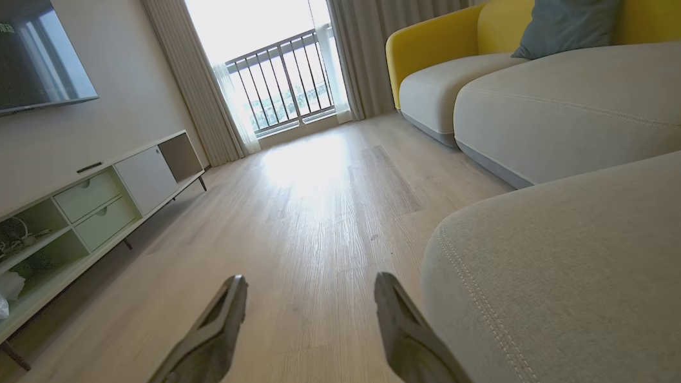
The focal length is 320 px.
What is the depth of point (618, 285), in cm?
24.0
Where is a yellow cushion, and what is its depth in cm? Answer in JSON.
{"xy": [656, 20], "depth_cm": 94.8}
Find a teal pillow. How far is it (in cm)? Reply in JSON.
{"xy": [573, 23], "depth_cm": 115.7}
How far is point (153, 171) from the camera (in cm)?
195.3
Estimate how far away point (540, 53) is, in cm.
131.5
